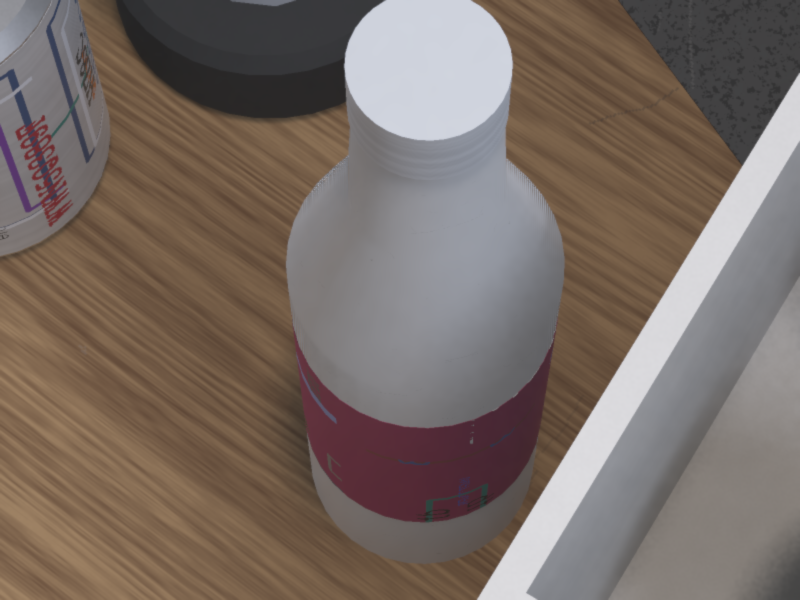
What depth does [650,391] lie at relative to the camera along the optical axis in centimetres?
41.4

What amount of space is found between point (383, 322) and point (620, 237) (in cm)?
19.0

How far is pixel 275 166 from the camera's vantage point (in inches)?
26.28

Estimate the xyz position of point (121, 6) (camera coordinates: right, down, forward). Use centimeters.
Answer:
(-7.8, -8.2, 66.0)

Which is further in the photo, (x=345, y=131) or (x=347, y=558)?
(x=345, y=131)

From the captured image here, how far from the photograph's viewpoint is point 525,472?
60.1 cm

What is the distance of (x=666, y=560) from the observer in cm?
62.2

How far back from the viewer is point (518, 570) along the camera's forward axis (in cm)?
39.8

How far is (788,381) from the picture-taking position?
64.0 centimetres

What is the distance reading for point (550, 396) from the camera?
64.2 centimetres

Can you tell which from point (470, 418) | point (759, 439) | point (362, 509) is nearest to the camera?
point (470, 418)

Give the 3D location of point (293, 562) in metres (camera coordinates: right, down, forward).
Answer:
(-0.028, 0.070, 0.626)

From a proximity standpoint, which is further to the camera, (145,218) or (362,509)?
(145,218)

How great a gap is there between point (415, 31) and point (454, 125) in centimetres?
2.0

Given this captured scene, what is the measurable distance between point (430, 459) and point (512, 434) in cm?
2.2

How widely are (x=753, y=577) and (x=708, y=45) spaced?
158 millimetres

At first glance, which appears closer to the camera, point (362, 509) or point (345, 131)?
point (362, 509)

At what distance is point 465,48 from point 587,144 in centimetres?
25.1

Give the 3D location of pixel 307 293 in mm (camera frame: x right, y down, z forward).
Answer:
(-19, -1, 496)

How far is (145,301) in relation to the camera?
65.3cm

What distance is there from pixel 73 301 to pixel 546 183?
0.447 feet

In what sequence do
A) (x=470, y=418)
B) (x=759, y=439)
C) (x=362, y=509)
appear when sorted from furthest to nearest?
1. (x=759, y=439)
2. (x=362, y=509)
3. (x=470, y=418)

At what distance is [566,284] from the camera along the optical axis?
0.654m
